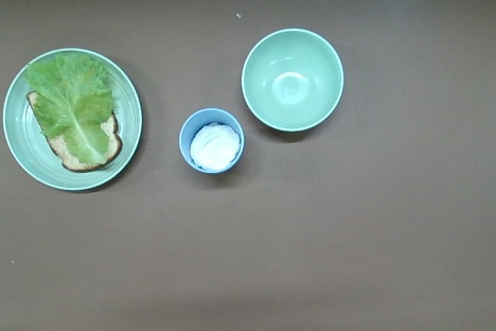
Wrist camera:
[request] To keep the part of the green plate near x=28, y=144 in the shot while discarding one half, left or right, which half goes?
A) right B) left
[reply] A
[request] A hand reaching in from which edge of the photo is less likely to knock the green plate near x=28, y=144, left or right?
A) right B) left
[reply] A
